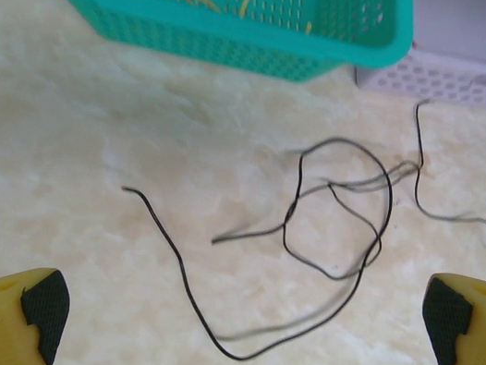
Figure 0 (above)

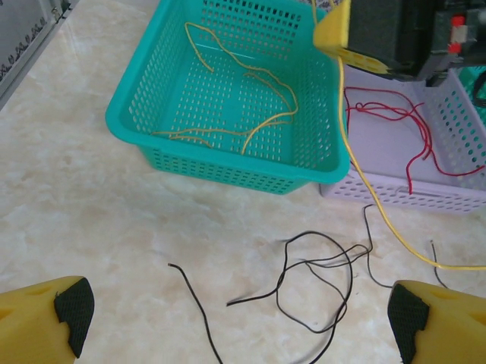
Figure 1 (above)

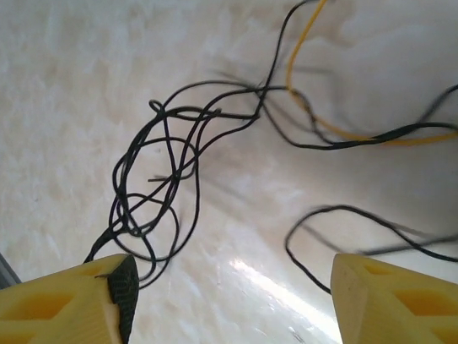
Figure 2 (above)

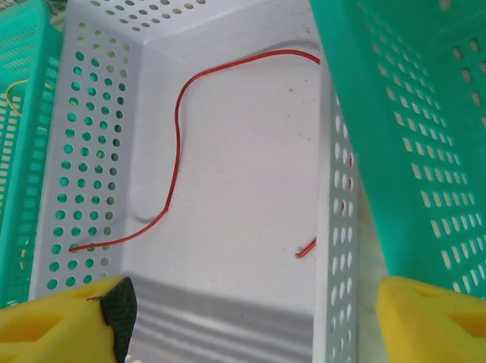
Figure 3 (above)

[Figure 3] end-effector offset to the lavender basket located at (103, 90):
14.7 centimeters to the left / 0.2 centimeters up / 25.6 centimeters forward
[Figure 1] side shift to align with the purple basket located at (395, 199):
21.5 centimeters to the right
